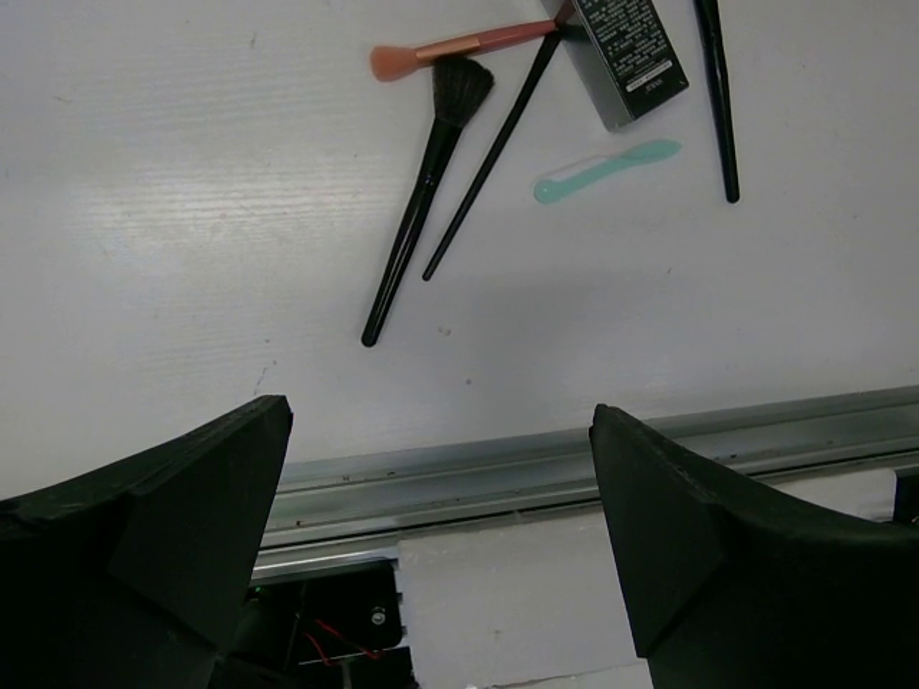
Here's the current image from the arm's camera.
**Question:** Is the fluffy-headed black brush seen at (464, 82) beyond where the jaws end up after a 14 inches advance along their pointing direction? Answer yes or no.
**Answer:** no

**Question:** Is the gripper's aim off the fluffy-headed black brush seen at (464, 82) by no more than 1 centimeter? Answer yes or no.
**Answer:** no

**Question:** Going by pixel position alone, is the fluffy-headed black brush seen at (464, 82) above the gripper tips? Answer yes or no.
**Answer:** yes

